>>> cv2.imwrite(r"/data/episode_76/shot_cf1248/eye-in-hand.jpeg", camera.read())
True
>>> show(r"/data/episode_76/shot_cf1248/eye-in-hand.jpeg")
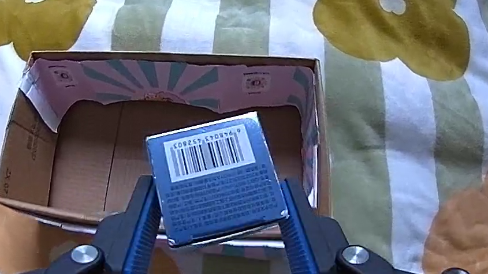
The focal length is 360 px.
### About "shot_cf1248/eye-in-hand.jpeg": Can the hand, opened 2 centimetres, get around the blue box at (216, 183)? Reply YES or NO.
NO

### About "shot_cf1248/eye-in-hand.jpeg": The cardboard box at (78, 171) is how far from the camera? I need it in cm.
39.8 centimetres

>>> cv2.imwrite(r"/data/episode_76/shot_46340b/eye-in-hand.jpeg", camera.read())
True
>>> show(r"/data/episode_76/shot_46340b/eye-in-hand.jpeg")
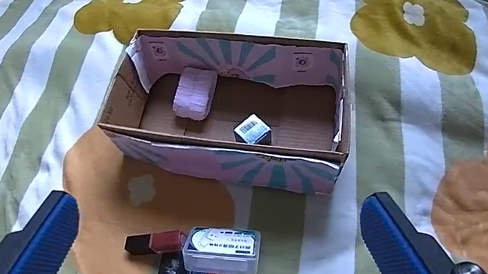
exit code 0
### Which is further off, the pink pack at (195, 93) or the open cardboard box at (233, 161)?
The pink pack

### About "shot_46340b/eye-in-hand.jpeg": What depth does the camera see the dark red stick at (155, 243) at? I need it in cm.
40.9 centimetres

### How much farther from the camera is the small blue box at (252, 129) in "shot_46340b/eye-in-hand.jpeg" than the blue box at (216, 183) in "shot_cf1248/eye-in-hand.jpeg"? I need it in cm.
38.0 centimetres

